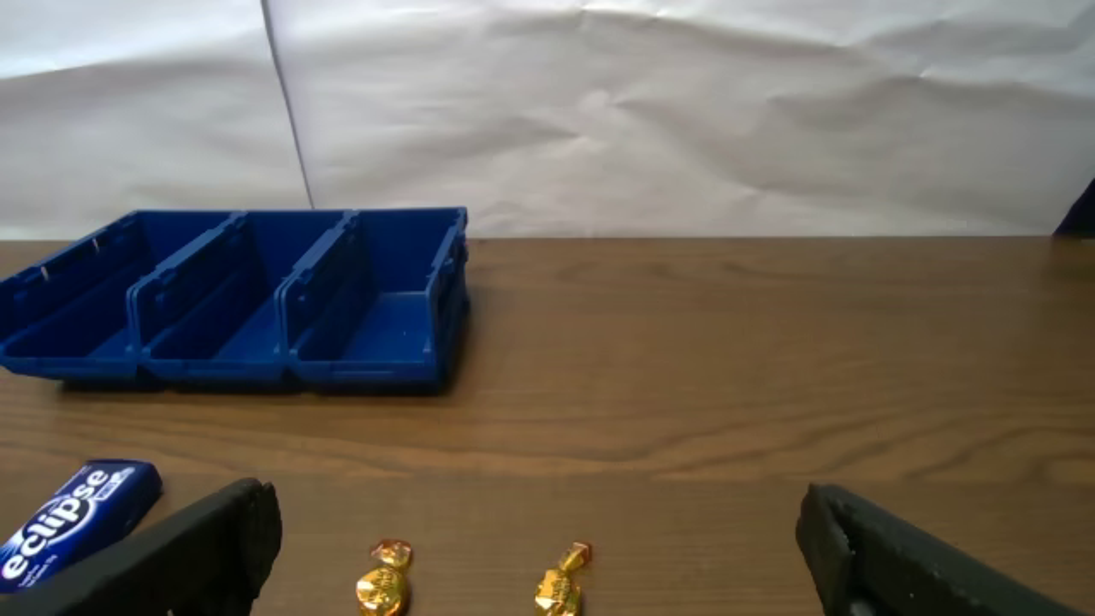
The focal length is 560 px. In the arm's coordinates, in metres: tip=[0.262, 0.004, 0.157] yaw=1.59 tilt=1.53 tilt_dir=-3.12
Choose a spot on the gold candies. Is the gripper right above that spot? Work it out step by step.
Gold candies: pixel (562, 584)
Spot straight below the gripper: below the picture
Offset right in the picture: about 0.002 m
Offset up in the picture: about 0.086 m
Picture right, in the arm's axes = (cos(yaw), sin(yaw)) = (cos(1.59), sin(1.59)) = (-0.019, 1.000)
Picture up, in the arm's axes = (-sin(yaw), cos(yaw)) = (-1.000, -0.019)
Move = offset right * picture right + offset up * picture up = 0.002 * (-0.019, 1.000) + 0.086 * (-1.000, -0.019) = (-0.086, 0.000) m
New position = tip + move = (0.262, 0.004) + (-0.086, 0.000) = (0.176, 0.004) m
Length of the move = sqrt((-0.086)^2 + 0.000^2) = 0.086 m
Lined up (within 0.02 m)? 0.086 >= 0.02, so no
